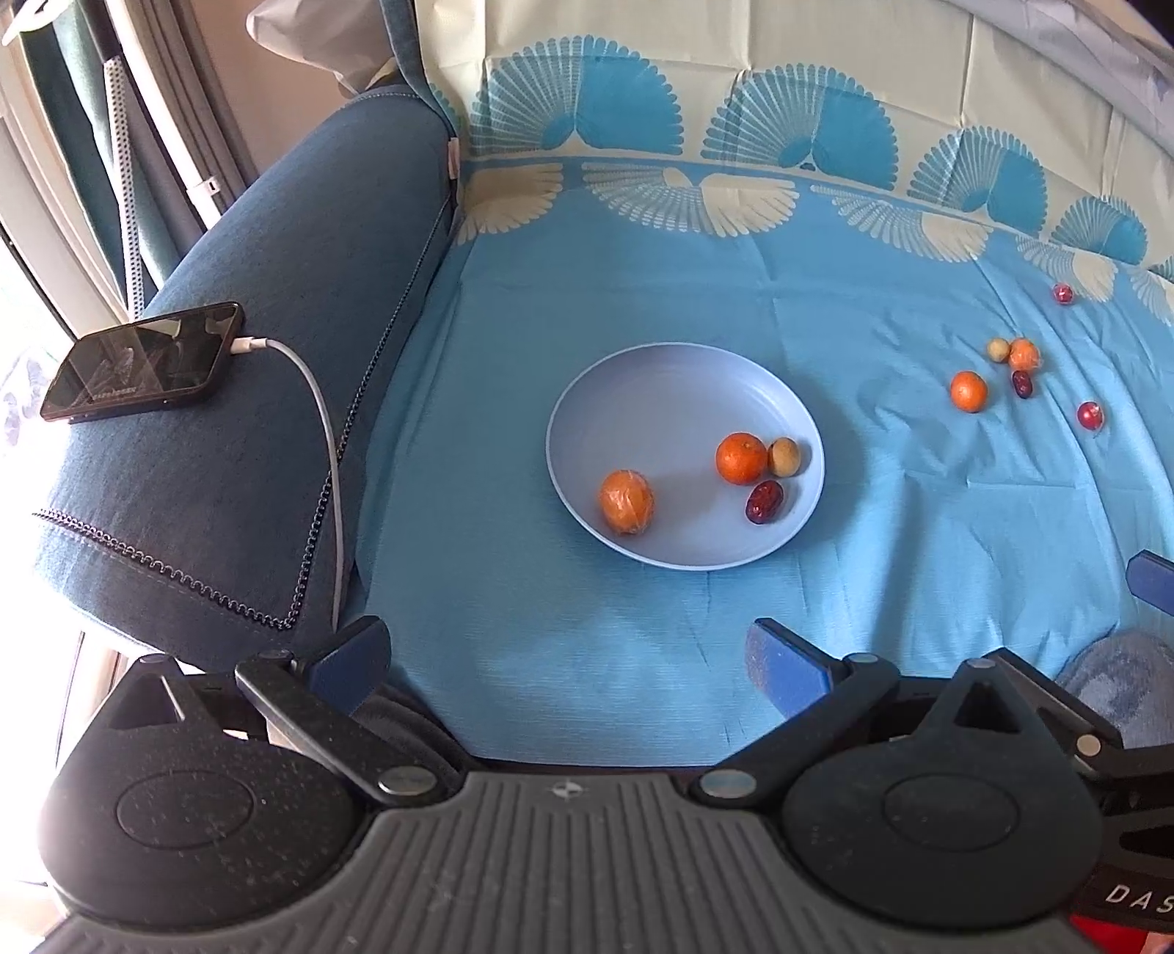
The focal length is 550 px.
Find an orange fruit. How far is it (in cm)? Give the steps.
Position in the image: (739, 459)
Edge pixels: (741, 432), (741, 484)
Span in the image = 484 - 432 = 52 px
Actual span: about 3.6 cm
Distance = focal length * actual span / span in the image = 550 * 3.6 / 52 = 38.1 cm
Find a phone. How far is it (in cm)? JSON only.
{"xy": [169, 359], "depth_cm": 25.5}
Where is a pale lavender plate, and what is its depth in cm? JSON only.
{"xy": [650, 409], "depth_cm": 40.7}
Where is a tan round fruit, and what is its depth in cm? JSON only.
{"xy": [784, 452], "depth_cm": 36.1}
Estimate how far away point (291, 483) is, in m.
0.301
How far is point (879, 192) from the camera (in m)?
0.572
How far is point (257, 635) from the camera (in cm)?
25.6
